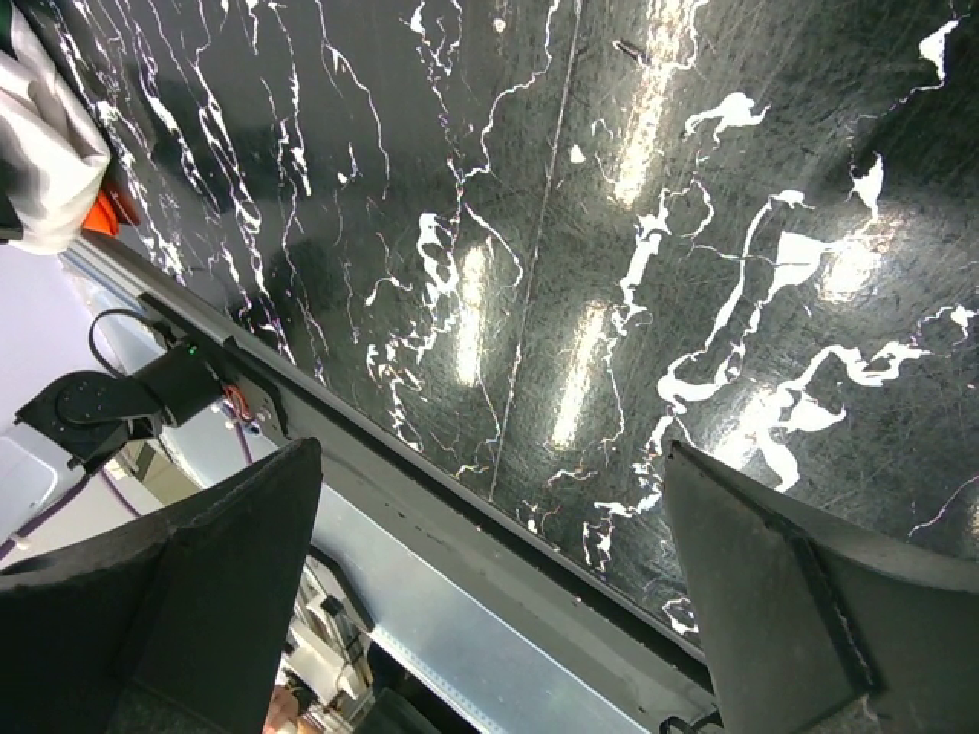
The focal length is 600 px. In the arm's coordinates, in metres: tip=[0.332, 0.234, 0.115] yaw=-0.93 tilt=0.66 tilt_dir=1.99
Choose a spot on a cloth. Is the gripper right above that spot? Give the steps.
Cloth: pixel (52, 146)
Where the gripper would land: (669, 266)
Gap right in the picture ≈ -0.437 m
Gap up in the picture ≈ -0.043 m, ignoring height (the point only appears above the landing spot because of the viewpoint)
Picture right, in the arm's axes = (cos(yaw), sin(yaw)) = (cos(-0.93), sin(-0.93)) = (0.598, -0.802)
Picture up, in the arm's axes = (-sin(yaw), cos(yaw)) = (0.802, 0.598)
Move = gap right × picture right + gap up × picture up = -0.437 × (0.598, -0.802) + (-0.043) × (0.802, 0.598) = (-0.296, 0.325) m
Goal = tip + move = (0.332, 0.234) + (-0.296, 0.325) = (0.036, 0.559) m
Distance to move = √((-0.296)² + 0.325²) = 0.440 m
Lined up (within 0.02 m)? 0.440 ≥ 0.02, so no
